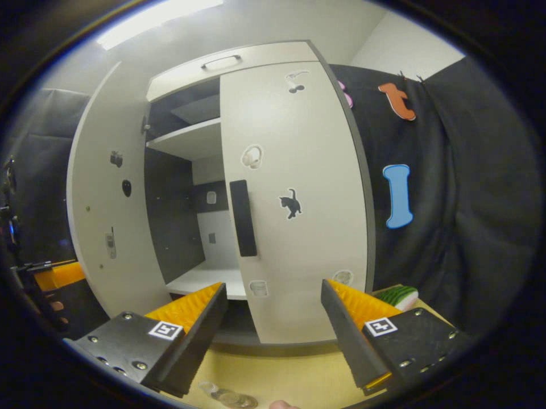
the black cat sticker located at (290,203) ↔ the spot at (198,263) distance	449 millimetres
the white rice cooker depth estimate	no white rice cooker in view
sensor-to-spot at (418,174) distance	599 millimetres
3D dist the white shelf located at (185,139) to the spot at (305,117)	329 millimetres
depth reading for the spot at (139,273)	295 millimetres
